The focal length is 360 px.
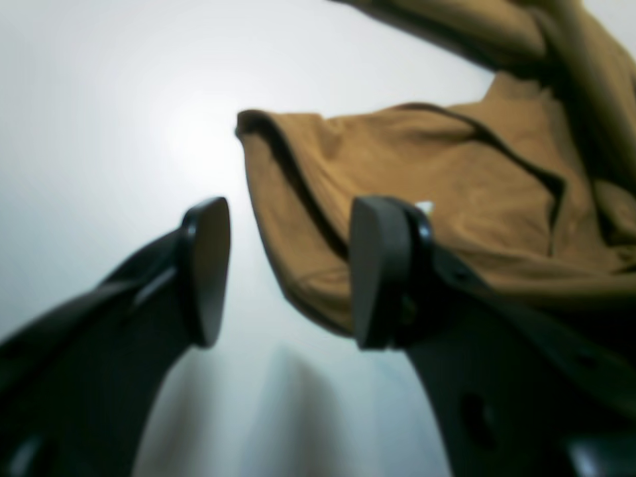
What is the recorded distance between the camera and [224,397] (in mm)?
149

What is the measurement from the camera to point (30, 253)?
0.459 feet

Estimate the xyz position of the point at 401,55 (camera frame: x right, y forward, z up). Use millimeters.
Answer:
(56, 251, 125)

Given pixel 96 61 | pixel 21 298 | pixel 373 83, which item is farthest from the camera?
pixel 373 83

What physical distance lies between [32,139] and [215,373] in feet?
0.438

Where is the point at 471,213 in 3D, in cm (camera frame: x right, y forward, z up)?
(9.2, 22.4, 1.5)

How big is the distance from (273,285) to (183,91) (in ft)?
0.372

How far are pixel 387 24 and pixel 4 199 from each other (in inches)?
9.97

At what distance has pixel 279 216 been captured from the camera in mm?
182

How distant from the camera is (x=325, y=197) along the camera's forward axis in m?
0.189

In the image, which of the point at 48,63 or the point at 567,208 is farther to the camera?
the point at 567,208

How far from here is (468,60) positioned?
0.903 ft

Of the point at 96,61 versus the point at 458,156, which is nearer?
the point at 96,61

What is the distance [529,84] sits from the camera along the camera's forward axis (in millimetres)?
295

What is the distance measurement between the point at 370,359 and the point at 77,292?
13.4 cm

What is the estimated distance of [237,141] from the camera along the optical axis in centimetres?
18.8

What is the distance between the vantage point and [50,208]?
0.485 ft

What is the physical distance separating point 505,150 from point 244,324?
20.9 cm

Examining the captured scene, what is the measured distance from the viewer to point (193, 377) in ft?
0.483

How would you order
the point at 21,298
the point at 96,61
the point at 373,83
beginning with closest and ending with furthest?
the point at 21,298
the point at 96,61
the point at 373,83

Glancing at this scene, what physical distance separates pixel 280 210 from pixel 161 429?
110mm

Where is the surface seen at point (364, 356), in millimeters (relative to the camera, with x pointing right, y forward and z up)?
(22, 175, -57)

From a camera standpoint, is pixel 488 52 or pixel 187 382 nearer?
pixel 187 382
